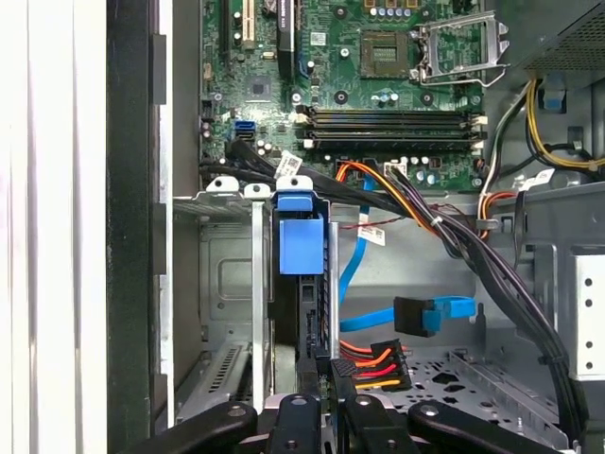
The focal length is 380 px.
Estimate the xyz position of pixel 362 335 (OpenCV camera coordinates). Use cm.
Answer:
(5.7, 9.4, 34.4)

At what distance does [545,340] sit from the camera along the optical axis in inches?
8.34

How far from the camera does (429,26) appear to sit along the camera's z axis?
0.32m

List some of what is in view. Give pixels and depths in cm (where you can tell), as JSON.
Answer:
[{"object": "board", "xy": [379, 66], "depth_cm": 32.5}, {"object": "blue cable", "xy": [431, 313]}, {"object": "disk", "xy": [303, 247], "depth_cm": 18.1}]

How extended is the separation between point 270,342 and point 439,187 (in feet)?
0.72

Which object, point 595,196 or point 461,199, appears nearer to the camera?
point 595,196

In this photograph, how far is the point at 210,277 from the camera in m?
0.33

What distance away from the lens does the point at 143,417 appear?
0.529 ft

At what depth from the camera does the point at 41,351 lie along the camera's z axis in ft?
1.09

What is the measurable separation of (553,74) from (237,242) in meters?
0.30

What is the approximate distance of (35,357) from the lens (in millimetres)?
332

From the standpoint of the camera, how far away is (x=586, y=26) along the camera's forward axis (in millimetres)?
240

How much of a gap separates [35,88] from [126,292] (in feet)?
0.94

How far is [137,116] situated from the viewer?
0.16 metres

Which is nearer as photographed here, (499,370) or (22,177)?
(499,370)

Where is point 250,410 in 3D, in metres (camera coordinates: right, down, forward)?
(-0.015, 0.052, 0.109)

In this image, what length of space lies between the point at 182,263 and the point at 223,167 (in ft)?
0.25

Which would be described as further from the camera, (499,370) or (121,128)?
(499,370)
